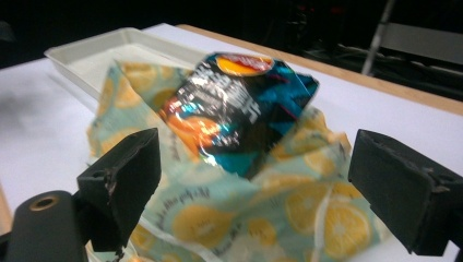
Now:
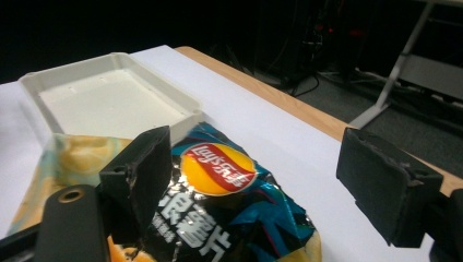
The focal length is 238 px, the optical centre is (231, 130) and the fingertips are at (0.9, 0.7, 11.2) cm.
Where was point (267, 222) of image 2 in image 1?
[284, 101]
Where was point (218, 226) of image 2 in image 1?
[251, 97]
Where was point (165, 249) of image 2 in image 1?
[216, 111]
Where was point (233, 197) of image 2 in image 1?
[259, 76]
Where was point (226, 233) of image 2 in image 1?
[256, 103]
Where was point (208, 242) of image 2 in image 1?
[246, 106]
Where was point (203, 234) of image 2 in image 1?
[242, 99]
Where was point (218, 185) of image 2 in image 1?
[249, 69]
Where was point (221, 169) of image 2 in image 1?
[248, 62]
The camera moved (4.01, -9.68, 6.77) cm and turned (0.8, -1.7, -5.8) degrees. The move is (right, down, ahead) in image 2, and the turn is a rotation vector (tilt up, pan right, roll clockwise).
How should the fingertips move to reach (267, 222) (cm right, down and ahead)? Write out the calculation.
In image 1: (284, 101)
Lens distortion: small
With the camera's turn undone = (284, 101) rotated by (-0.8, 1.7, 5.8) degrees = (294, 110)
Shift in y = 110 − 222 = -112 px
Pixels from centre = 110 − 130 = -20 px
Depth = (focal length × move down − pixels from centre × move ahead) ÷ shift = (238 × (-9.68) − (-20) × 6.77) ÷ (-112) = (-2303.84 − (-135.4)) ÷ (-112) = -2168.44 ÷ (-112) = 19.4 cm
Right of the camera = (x − centre x) × depth ÷ focal length = (267 − 231) × 19.4 ÷ 238 = 2.9 cm
Down from the camera = (y − centre y) × depth ÷ focal length = (222 − 130) × 19.4 ÷ 238 = 7.5 cm
From the fingertips = (right, down, depth) − fingertips = (2.9, 7.5, 19.4) − (0.9, 0.7, 11.2) = (2.0, 6.8, 8.2) cm
If I closed now, would that point be between the fingertips? no
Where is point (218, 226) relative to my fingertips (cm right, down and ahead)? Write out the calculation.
In image 1: (251, 97)
Lens distortion: small
With the camera's turn undone = (251, 97) rotated by (-0.8, 1.7, 5.8) degrees = (261, 103)
Shift in y = 103 − 226 = -123 px
Pixels from centre = 103 − 130 = -27 px
Depth = (focal length × move down − pixels from centre × move ahead) ÷ shift = (238 × (-9.68) − (-27) × 6.77) ÷ (-123) = (-2303.84 − (-182.79)) ÷ (-123) = -2121.05 ÷ (-123) = 17.2 cm
Right of the camera = (x − centre x) × depth ÷ focal length = (218 − 231) × 17.2 ÷ 238 = -0.9 cm
Down from the camera = (y − centre y) × depth ÷ focal length = (226 − 130) × 17.2 ÷ 238 = 6.9 cm
From the fingertips = (right, down, depth) − fingertips = (-0.9, 6.9, 17.2) − (0.9, 0.7, 11.2) = (-1.8, 6.2, 6.0) cm
If I closed now, would that point be between the fingertips? no
